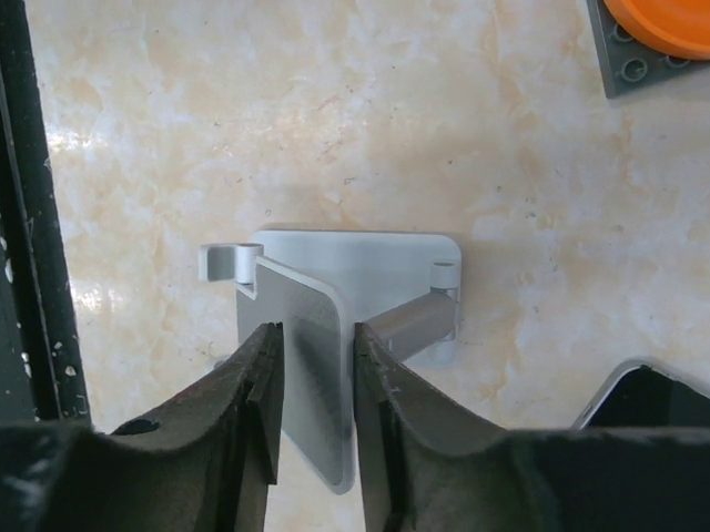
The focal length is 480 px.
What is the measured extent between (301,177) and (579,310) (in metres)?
0.151

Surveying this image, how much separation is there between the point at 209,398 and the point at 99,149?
0.753 ft

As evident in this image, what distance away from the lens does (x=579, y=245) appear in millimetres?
230

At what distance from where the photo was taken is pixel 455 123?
8.92 inches

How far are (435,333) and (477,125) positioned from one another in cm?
9.8

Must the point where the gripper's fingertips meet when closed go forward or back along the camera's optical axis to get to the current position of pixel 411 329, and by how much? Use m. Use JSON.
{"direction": "forward", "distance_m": 0.035}

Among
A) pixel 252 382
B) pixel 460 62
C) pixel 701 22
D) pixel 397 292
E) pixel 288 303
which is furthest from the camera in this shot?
pixel 397 292

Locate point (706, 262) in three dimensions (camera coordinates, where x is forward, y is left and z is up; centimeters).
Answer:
(22.2, -15.7, 0.2)

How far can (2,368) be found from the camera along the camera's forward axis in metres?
0.307

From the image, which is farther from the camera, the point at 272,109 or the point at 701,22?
the point at 272,109

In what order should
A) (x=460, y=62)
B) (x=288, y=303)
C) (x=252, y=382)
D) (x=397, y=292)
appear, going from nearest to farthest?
(x=252, y=382)
(x=288, y=303)
(x=460, y=62)
(x=397, y=292)

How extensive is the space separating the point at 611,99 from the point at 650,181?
0.132ft

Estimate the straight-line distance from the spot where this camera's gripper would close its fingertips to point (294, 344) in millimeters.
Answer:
14

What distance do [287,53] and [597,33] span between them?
137mm

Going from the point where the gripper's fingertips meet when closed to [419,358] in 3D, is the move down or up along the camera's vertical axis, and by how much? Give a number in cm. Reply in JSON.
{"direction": "down", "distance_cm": 2.8}

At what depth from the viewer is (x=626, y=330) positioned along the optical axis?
0.235m

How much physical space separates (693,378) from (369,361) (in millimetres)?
203

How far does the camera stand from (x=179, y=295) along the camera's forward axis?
0.274m

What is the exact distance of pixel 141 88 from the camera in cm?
24.9

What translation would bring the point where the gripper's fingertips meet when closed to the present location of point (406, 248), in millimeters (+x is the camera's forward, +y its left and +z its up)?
(94, -38, 30)

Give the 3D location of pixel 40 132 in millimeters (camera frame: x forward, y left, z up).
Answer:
(272, 186, 79)

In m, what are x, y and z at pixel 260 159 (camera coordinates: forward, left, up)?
(0.247, 0.049, 0.055)

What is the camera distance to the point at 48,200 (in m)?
0.284

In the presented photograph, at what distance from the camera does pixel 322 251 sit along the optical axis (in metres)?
0.251

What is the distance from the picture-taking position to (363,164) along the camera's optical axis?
0.782ft

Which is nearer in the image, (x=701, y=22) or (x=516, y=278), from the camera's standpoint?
(x=701, y=22)

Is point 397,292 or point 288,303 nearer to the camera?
point 288,303
